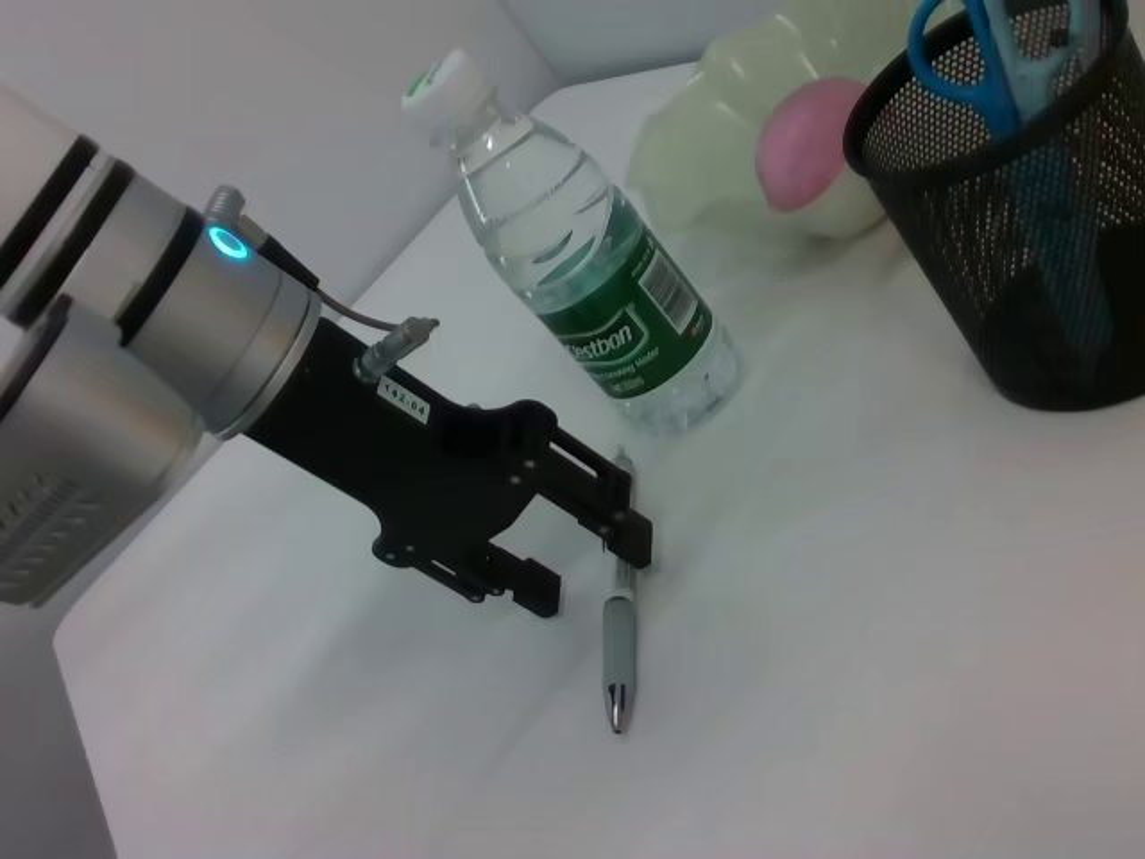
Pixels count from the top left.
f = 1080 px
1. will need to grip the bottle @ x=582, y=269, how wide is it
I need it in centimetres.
5.9 cm
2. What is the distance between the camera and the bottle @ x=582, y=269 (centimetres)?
42.0 cm
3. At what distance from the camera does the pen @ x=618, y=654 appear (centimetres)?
38.9 cm
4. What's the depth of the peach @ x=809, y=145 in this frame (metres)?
0.461 m
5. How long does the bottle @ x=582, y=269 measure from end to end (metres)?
0.179 m
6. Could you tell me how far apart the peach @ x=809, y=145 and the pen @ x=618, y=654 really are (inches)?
9.0 in
